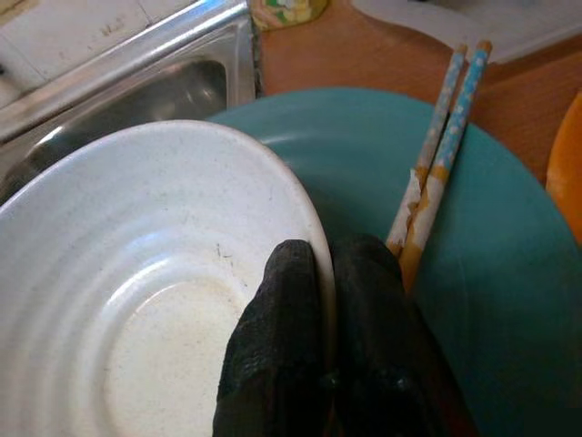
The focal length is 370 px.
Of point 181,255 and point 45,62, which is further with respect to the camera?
point 45,62

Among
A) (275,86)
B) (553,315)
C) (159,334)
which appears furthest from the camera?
(275,86)

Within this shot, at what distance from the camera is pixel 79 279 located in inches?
6.43

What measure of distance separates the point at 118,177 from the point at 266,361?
0.411 feet

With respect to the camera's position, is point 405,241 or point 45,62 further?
point 45,62

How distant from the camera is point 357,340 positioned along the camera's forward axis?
6.3 centimetres

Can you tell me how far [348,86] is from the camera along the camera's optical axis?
26.1 centimetres

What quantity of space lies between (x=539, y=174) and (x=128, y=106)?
458mm

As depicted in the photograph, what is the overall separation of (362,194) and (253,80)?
0.206 m

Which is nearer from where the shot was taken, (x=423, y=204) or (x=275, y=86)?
(x=423, y=204)

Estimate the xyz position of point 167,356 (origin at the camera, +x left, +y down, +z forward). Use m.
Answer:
(0.047, 0.056, 0.141)

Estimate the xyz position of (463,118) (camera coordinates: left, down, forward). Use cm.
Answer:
(-6.8, -3.7, 14.2)

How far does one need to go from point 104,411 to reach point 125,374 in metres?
0.014

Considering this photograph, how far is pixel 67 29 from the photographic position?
1.593 feet

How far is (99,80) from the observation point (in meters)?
0.497

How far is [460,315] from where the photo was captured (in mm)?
108

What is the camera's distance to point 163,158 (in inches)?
5.80

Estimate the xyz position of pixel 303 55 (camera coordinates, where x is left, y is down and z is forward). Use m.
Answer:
(-0.013, -0.140, 0.321)

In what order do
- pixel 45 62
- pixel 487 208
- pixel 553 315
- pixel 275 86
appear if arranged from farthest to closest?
pixel 45 62 → pixel 275 86 → pixel 487 208 → pixel 553 315

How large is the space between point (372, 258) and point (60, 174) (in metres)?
0.137

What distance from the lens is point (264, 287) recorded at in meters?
0.076

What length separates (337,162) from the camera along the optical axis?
0.576 ft
